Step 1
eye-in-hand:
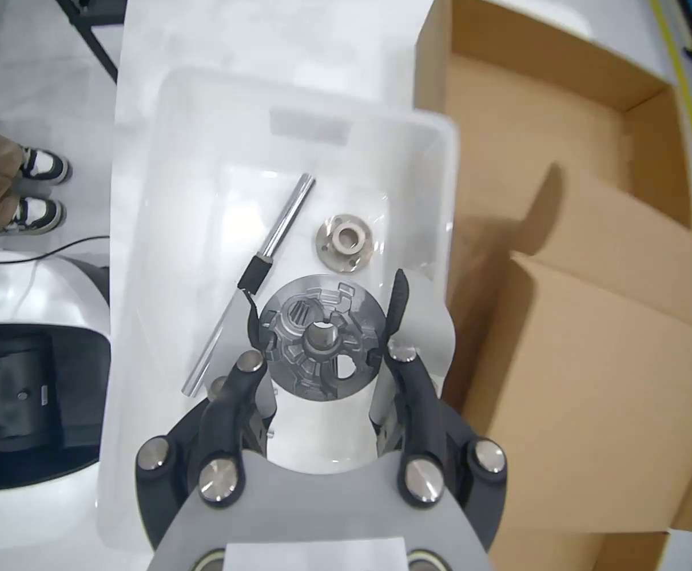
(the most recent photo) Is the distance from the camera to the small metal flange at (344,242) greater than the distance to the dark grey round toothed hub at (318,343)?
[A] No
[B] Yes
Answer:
[B] Yes
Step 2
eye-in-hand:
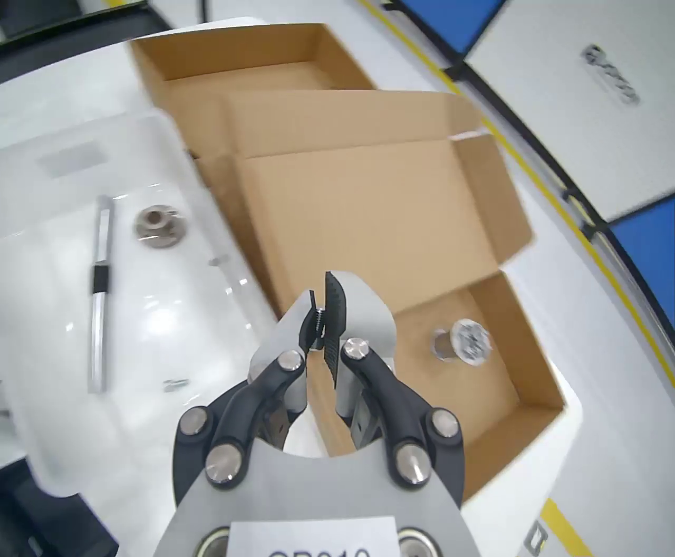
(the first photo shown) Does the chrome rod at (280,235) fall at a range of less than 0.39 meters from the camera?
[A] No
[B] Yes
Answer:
[B] Yes
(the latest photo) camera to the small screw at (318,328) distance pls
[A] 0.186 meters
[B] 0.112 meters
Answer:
[B] 0.112 meters
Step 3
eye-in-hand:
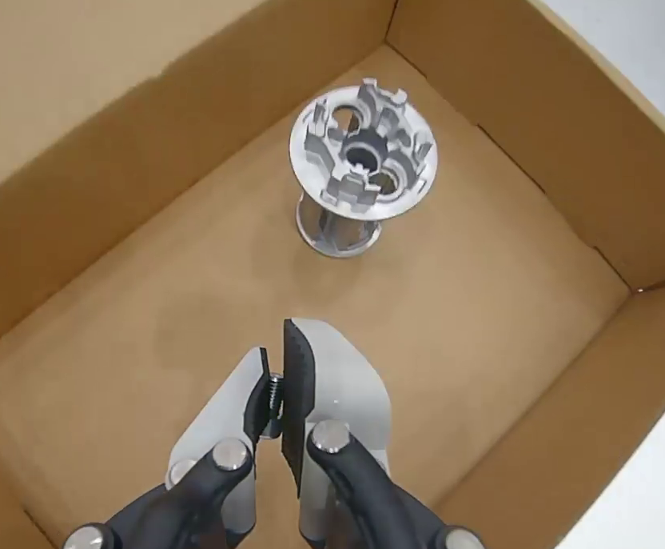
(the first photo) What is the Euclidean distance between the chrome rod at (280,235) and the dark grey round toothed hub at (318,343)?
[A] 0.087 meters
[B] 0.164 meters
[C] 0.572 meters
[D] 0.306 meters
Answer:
[B] 0.164 meters
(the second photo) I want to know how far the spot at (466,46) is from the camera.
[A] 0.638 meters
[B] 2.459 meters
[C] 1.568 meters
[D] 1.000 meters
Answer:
[C] 1.568 meters
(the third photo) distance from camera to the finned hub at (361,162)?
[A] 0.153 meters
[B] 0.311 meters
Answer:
[A] 0.153 meters
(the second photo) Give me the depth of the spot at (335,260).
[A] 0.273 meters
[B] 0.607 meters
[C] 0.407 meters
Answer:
[A] 0.273 meters
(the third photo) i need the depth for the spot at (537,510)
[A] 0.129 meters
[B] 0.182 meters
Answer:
[A] 0.129 meters
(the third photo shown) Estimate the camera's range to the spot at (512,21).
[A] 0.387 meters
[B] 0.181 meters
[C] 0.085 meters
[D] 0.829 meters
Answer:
[B] 0.181 meters
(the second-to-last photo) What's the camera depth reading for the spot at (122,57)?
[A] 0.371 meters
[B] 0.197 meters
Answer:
[A] 0.371 meters
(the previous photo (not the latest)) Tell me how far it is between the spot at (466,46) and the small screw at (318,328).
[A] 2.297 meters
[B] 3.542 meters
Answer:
[A] 2.297 meters
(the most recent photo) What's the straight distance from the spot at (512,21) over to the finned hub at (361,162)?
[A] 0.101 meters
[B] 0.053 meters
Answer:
[A] 0.101 meters
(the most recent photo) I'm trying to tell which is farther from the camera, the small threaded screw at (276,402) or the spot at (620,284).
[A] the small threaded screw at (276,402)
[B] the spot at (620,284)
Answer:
[B] the spot at (620,284)
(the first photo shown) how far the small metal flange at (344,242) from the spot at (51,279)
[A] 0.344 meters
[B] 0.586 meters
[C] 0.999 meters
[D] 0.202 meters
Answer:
[B] 0.586 meters
